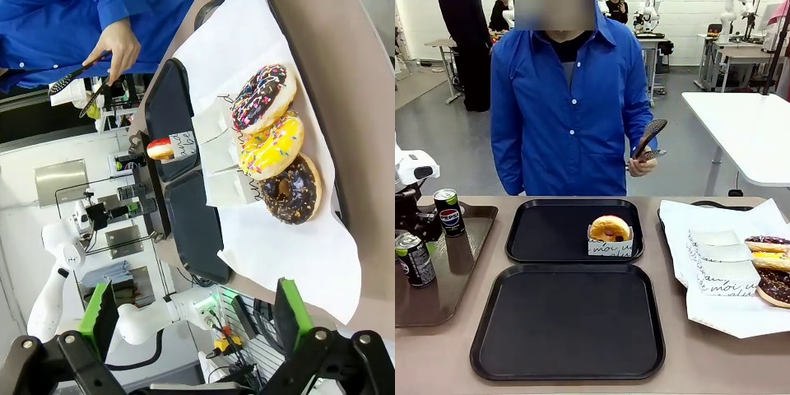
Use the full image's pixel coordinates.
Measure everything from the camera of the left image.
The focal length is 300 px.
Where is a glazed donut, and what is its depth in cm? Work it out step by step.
Location: (160, 148)
Opposite edges: (157, 139), (162, 160)
Size in the image = √((162 − 157)² + (160 − 139)²) = 22 px
True size ≈ 4.8 cm
Depth = focal length × true size / size in the image = 300 × 4.8 / 22 = 65.5 cm
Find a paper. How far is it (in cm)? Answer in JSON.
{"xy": [311, 256], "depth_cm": 36.1}
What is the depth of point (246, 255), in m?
0.500
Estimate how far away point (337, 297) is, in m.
0.320
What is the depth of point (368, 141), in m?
0.279
